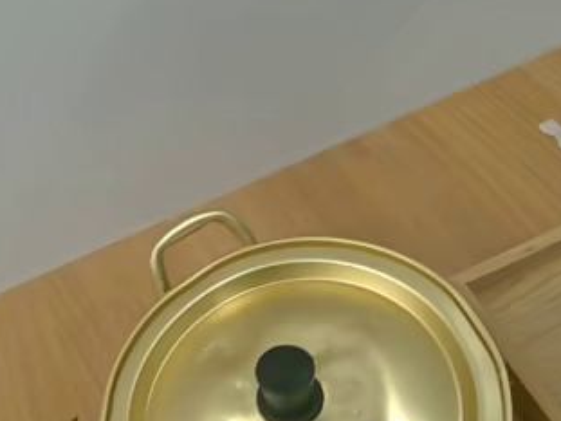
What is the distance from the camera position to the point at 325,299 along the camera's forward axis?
320mm

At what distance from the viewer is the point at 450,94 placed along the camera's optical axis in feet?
1.66

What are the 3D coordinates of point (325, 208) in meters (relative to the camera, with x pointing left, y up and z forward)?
(-0.028, 0.000, 0.454)

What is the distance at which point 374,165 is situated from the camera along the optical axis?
0.47 m

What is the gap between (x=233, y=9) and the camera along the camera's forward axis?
39.4cm

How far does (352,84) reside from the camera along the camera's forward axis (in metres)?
0.46

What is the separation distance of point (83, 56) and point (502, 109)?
0.28m

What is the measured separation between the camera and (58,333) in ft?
1.38

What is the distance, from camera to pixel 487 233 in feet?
1.38

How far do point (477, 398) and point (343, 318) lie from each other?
66 millimetres

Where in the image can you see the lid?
[367, 385]

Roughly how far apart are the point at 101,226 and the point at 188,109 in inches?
3.85

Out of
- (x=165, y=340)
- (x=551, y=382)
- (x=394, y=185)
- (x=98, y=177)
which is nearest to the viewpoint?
(x=165, y=340)

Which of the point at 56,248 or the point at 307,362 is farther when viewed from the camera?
the point at 56,248

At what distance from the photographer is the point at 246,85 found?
1.408ft

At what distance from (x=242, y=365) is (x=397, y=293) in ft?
0.25

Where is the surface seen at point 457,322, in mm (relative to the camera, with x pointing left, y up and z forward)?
(-75, -48, 299)

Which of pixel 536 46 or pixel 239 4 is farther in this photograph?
pixel 536 46

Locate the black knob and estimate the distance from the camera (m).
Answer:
(289, 385), 0.262 m
